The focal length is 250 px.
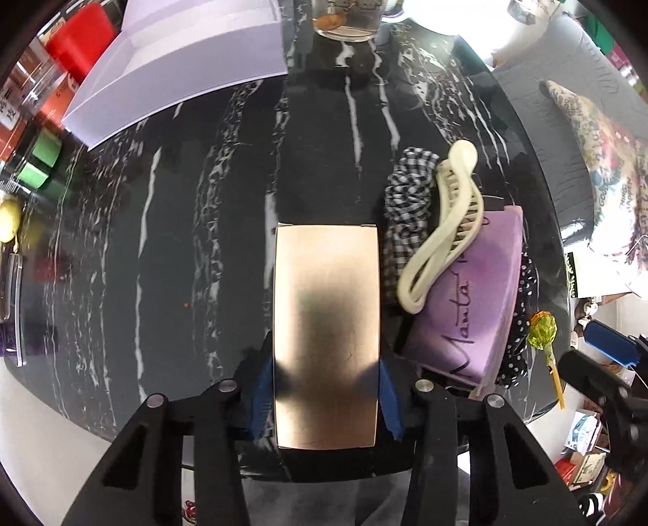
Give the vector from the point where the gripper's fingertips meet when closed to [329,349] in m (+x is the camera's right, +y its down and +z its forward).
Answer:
(0.003, -0.004, -0.033)

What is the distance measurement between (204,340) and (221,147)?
0.13 m

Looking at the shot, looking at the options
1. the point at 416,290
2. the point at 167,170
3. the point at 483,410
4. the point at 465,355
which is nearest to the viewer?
the point at 483,410

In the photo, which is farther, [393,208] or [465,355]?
[393,208]

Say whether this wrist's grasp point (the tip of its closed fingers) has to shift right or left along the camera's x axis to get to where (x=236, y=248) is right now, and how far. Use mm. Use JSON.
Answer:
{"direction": "left", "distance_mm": 51}

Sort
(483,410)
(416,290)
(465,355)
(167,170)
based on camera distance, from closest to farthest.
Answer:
(483,410), (465,355), (416,290), (167,170)

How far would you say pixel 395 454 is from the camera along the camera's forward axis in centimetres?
12.7

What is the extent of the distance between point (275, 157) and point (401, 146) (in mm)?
90

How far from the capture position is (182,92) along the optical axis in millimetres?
148

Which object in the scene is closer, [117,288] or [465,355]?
[465,355]

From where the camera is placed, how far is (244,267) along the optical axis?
14.0cm

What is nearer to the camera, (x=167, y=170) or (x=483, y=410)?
(x=483, y=410)

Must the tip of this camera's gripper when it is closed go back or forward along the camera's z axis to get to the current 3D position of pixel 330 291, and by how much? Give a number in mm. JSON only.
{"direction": "back", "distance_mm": 29}

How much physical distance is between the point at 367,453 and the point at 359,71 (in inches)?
11.93

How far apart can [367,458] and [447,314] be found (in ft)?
0.34

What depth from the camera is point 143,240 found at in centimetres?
13.9

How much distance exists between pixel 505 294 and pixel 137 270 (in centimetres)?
21.6

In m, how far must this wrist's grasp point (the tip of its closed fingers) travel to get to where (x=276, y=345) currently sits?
0.04

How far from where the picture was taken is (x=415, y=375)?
0.08 m

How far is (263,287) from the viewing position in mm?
138

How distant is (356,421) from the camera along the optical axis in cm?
9.3

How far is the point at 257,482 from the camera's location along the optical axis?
0.12 meters

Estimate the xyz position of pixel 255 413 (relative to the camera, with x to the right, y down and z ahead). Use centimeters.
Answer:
(-2.2, 4.5, 6.8)

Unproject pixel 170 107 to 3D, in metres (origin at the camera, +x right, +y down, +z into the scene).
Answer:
(-0.139, -0.152, 0.157)

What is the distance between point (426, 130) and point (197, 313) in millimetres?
211

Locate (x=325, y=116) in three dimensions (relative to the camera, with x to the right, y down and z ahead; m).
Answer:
(0.002, -0.117, 0.158)

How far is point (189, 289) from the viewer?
0.446 feet
